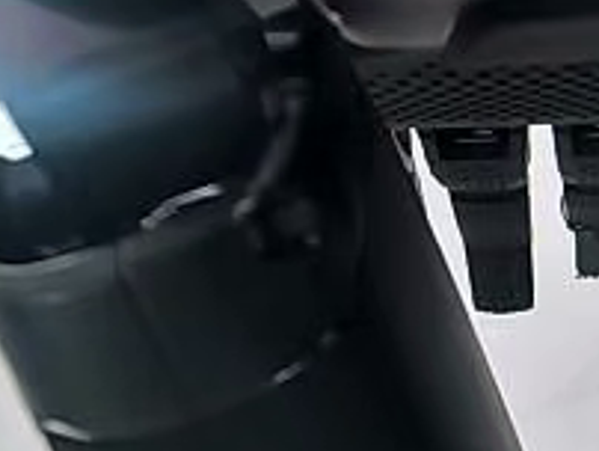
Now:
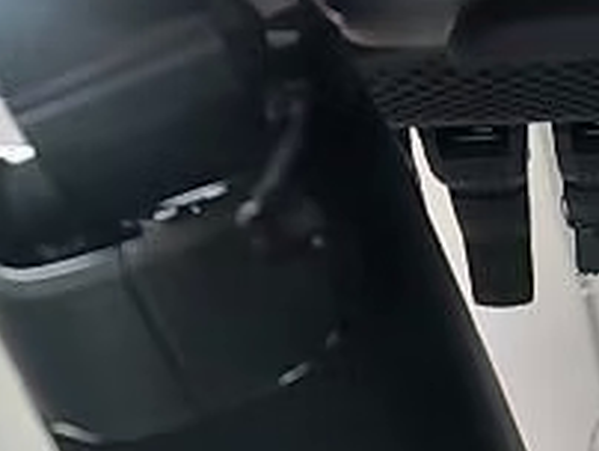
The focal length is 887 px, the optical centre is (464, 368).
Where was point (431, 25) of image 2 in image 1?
on the gripper
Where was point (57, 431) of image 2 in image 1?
on the gripper
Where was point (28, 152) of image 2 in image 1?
on the gripper
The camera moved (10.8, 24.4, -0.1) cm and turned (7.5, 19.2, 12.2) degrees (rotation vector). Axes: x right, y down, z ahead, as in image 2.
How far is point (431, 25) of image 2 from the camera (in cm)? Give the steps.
Match in image 1: it moves with the camera, so can't triangulate
Depth by eye ≈ 6.3 cm
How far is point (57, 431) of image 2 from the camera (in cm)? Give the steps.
Match in image 1: it moves with the camera, so can't triangulate
Depth by eye ≈ 6.6 cm
